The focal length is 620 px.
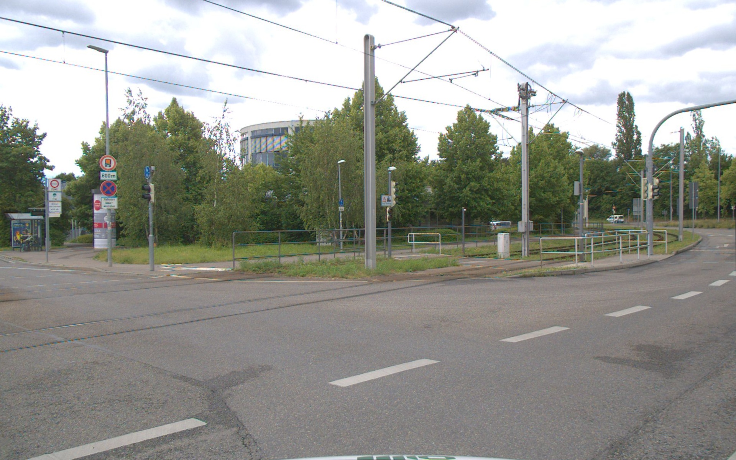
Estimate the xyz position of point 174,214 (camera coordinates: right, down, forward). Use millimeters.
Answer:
(-13183, -741, 40992)

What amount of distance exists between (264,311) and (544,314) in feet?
16.7

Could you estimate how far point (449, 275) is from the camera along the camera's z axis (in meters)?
19.2

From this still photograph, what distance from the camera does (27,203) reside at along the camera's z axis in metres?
51.1

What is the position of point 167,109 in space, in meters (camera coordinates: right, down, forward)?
(-18.08, -9.72, 54.10)

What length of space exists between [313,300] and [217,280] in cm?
689

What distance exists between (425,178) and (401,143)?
26.3 feet

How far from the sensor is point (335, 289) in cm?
1550

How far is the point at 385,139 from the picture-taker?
47.1 metres

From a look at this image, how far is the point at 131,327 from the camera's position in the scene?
9881 millimetres

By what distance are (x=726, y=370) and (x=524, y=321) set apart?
356 cm

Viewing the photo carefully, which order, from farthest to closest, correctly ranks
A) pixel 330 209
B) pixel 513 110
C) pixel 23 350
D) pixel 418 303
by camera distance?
1. pixel 330 209
2. pixel 513 110
3. pixel 418 303
4. pixel 23 350

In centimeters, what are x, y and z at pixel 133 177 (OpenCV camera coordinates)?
(-1565, -303, 4023)

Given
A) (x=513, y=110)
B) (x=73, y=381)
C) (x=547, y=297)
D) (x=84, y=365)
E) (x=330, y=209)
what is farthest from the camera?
(x=330, y=209)

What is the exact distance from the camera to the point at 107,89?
24020mm

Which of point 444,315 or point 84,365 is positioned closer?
point 84,365

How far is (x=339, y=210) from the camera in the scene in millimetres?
35483

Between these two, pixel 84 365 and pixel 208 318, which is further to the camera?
pixel 208 318

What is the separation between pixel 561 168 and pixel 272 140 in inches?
1217

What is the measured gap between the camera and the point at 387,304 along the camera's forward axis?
40.1 ft

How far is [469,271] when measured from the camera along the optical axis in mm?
20453

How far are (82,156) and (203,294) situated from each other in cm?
5386

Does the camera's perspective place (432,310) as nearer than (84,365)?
No
